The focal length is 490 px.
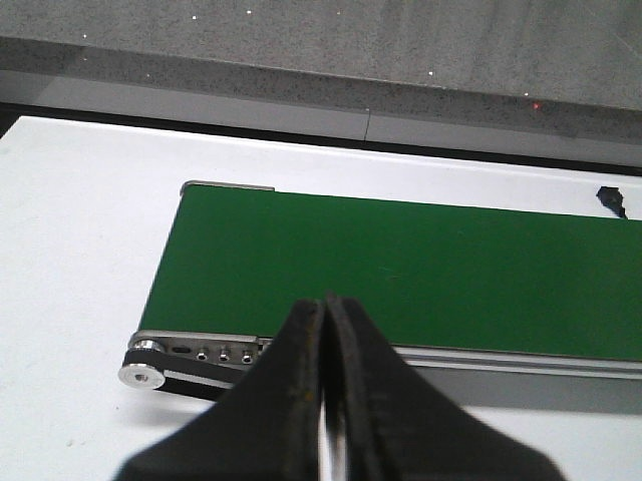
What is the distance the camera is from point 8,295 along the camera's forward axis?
15.90 inches

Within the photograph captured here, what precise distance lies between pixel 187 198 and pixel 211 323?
5.05 inches

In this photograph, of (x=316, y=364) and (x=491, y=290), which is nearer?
(x=316, y=364)

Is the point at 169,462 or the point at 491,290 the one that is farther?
the point at 491,290

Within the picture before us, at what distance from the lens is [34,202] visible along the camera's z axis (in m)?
0.48

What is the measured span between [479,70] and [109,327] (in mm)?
492

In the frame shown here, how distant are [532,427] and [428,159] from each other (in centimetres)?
33.9

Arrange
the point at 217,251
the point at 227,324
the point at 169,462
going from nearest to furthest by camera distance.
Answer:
the point at 169,462 → the point at 227,324 → the point at 217,251

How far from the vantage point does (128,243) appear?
459 mm

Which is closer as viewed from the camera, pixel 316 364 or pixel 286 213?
pixel 316 364

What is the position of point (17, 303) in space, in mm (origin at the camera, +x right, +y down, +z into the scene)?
(-245, 68, 399)

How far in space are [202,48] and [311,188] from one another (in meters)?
0.20

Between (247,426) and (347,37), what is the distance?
0.62 m

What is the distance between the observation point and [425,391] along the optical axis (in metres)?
0.08

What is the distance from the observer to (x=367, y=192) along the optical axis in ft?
1.82

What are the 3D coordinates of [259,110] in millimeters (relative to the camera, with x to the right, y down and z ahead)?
(-75, -129, 588)

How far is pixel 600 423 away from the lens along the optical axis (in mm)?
376

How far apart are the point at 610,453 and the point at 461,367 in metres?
0.14

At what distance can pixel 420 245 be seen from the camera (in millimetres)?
402

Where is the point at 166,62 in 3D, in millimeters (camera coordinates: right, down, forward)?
(-172, -172, 546)

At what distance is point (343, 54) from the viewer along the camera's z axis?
0.59 metres

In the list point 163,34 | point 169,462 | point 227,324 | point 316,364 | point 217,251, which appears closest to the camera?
point 169,462

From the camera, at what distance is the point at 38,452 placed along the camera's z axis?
12.55 inches
